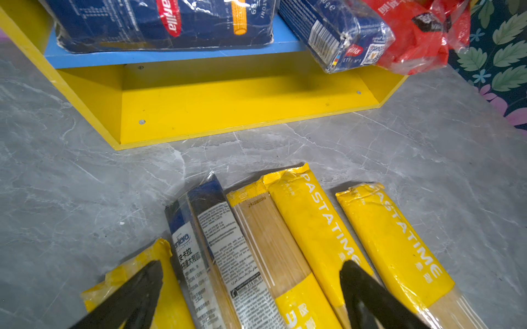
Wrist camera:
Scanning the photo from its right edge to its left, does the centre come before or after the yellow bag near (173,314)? Before.
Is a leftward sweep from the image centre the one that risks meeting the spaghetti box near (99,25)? Yes.
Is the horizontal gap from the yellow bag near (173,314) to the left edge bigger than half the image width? No.
